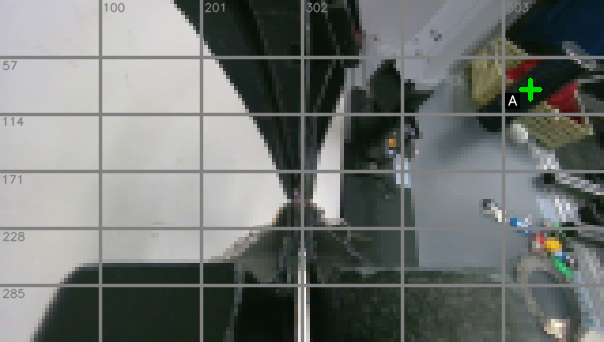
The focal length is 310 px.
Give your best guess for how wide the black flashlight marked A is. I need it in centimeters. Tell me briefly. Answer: It measures about 6.5 centimeters.
